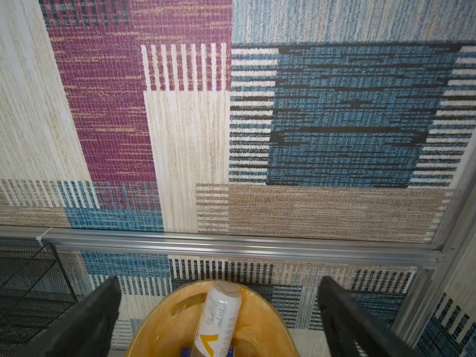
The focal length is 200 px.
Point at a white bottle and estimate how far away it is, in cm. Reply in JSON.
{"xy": [218, 320], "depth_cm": 40.0}
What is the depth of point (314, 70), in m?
0.302
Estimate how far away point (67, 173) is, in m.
0.394
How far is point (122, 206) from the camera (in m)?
0.420
